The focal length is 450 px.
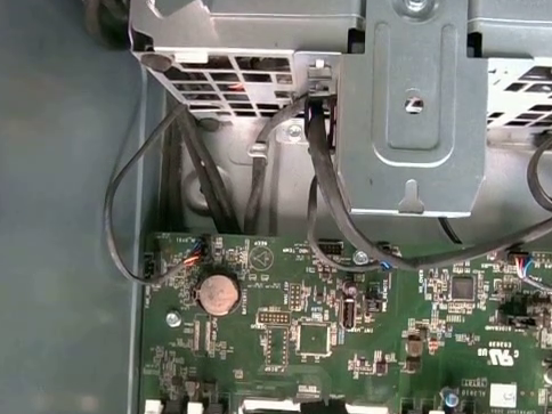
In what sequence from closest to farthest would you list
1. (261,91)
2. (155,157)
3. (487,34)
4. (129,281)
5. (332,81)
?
(487,34), (332,81), (261,91), (129,281), (155,157)

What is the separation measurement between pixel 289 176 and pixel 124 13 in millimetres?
112

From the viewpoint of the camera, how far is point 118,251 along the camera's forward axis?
0.658ft

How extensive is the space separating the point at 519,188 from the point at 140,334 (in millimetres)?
215

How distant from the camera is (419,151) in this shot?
14.7 centimetres

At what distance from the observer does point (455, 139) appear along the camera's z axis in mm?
146

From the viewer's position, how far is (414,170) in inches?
5.77

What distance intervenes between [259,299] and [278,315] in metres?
0.013

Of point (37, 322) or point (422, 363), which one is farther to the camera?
point (422, 363)

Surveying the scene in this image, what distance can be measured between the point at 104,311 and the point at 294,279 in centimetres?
9.0

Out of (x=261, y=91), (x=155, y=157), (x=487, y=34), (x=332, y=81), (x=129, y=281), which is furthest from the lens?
(x=155, y=157)

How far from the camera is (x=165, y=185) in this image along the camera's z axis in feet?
0.824

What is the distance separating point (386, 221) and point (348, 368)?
0.079m

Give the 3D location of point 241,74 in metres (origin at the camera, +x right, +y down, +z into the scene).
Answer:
(-0.013, -0.052, 0.181)

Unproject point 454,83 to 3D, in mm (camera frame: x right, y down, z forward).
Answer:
(58, -40, 147)

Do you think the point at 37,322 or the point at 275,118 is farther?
the point at 275,118

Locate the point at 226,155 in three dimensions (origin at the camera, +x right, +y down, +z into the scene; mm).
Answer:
(-27, -28, 256)

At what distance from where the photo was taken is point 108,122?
20.0 centimetres

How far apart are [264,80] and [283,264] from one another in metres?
0.092

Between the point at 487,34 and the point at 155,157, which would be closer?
the point at 487,34

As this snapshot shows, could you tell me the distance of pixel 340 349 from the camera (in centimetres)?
22.4

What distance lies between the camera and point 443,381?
0.218 meters

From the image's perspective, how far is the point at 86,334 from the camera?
18.3 centimetres
